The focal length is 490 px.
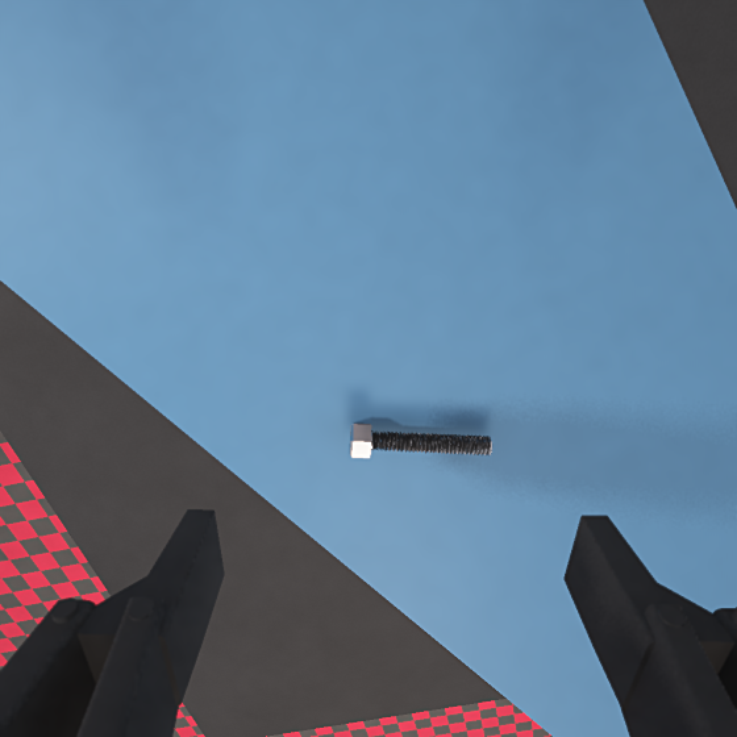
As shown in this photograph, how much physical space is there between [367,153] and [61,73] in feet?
0.290

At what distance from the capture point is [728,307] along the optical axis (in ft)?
0.577

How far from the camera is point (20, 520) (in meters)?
1.094

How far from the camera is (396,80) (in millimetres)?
141

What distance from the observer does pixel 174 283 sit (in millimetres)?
166

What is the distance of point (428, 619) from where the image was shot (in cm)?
24.7

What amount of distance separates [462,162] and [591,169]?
0.041 m

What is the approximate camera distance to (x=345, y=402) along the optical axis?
18.9 cm

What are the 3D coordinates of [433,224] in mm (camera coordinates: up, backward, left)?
(47, -160, -21)

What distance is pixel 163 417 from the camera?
0.190 metres

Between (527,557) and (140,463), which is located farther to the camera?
(527,557)

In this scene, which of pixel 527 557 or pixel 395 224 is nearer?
pixel 395 224

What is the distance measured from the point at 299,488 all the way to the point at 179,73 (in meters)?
0.152

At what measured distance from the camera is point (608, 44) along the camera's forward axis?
0.455 ft

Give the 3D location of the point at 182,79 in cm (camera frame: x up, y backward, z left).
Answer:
(8.2, -13.9, 5.3)

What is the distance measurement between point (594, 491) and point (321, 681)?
17.8 centimetres

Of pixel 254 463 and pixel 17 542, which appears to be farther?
pixel 17 542
